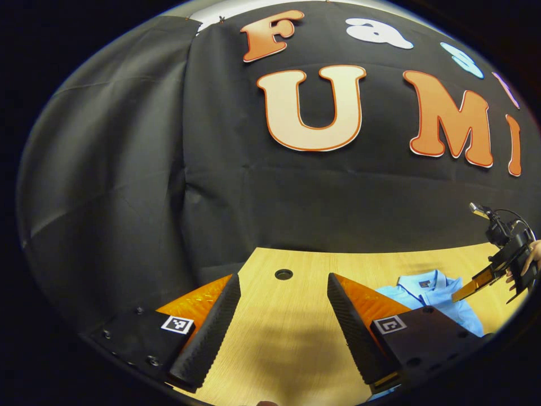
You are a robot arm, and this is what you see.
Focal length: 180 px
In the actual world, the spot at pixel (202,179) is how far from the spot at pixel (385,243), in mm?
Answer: 662 mm
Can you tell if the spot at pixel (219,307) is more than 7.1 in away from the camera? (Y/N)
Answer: N
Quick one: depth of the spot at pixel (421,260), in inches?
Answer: 16.2 in
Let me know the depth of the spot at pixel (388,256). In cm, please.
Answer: 50.4 cm
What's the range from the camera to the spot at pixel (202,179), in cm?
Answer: 56.2 cm
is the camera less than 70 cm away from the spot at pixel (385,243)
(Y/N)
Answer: Y
